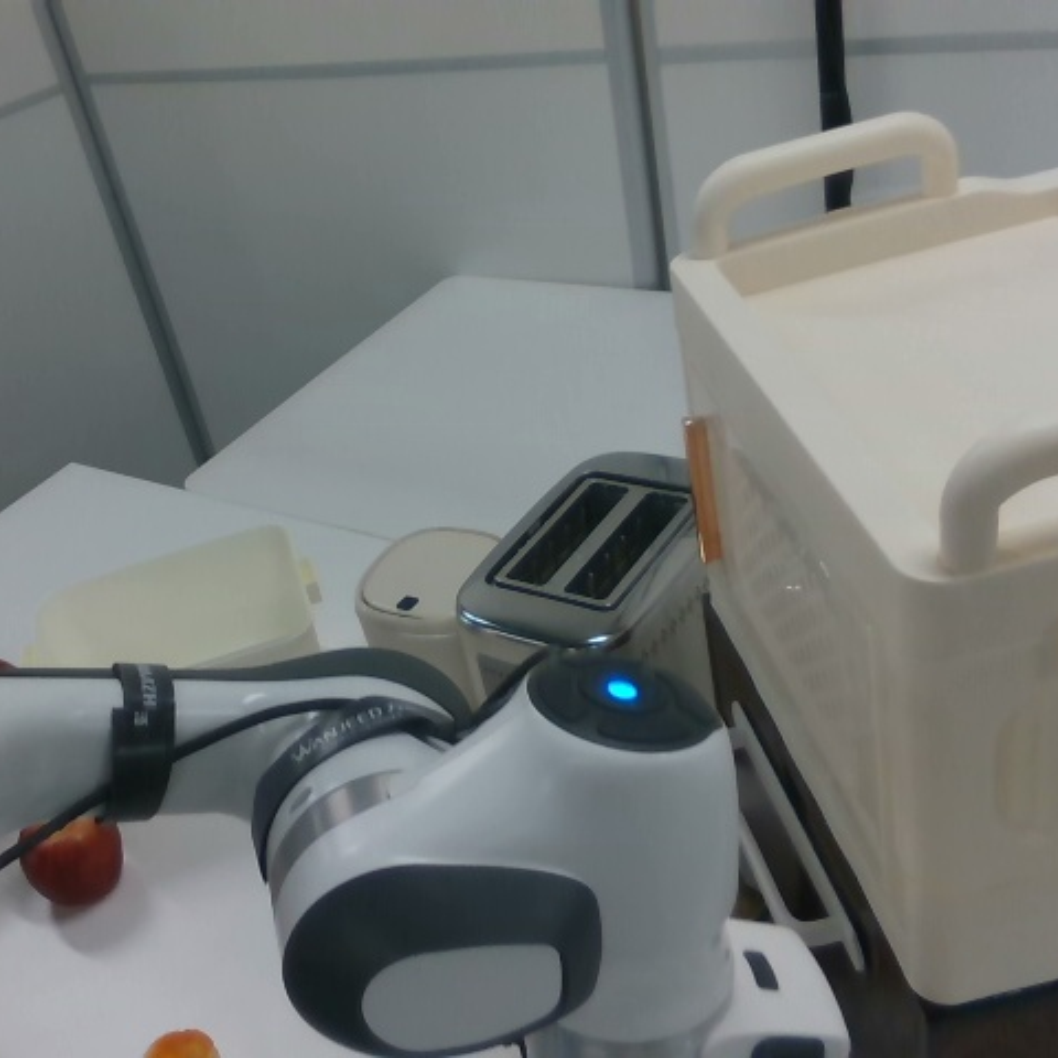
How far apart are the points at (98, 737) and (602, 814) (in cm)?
20.1
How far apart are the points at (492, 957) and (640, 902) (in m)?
0.06
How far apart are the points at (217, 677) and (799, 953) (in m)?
0.27
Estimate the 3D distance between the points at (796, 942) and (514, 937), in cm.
18.2
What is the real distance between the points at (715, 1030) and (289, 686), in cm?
21.5
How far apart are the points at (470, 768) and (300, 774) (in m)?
0.08
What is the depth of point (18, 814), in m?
0.52
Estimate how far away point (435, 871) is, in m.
0.46
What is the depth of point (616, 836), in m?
0.46
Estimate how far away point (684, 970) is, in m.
0.49
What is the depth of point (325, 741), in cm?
52.4
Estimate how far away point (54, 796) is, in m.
0.53
